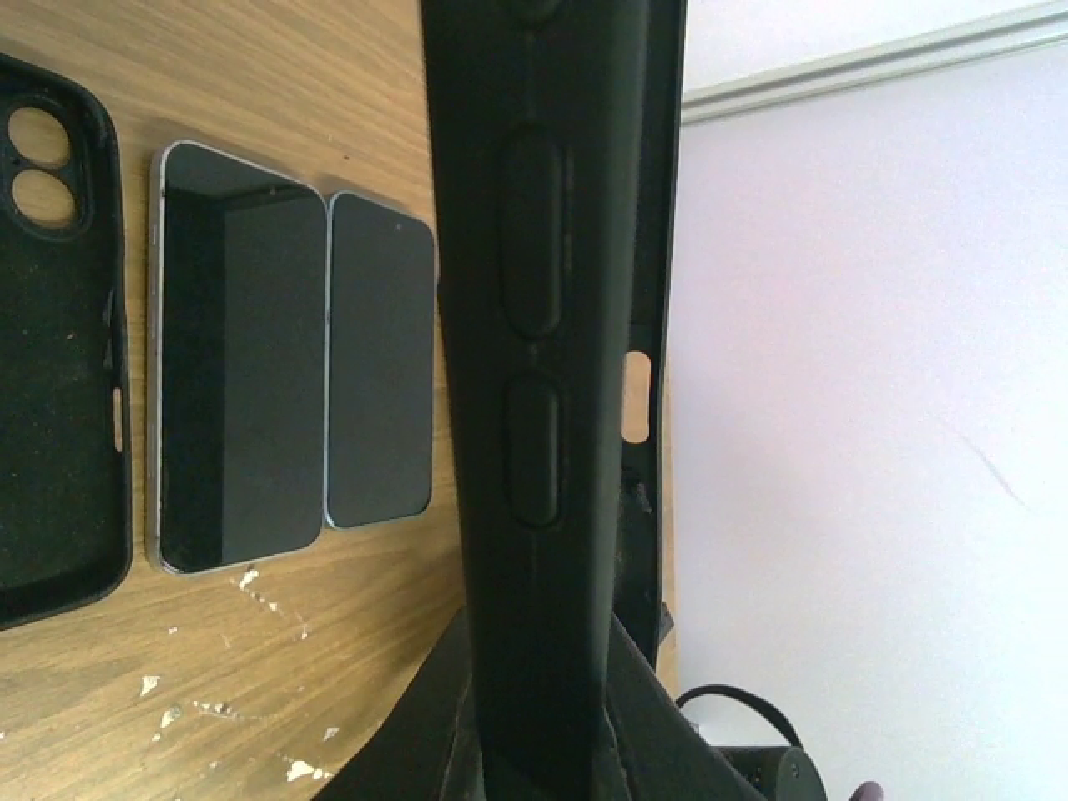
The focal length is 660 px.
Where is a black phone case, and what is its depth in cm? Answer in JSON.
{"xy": [64, 458], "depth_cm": 18.7}
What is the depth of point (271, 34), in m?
0.258
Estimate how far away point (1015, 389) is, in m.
0.614
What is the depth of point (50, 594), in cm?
18.3
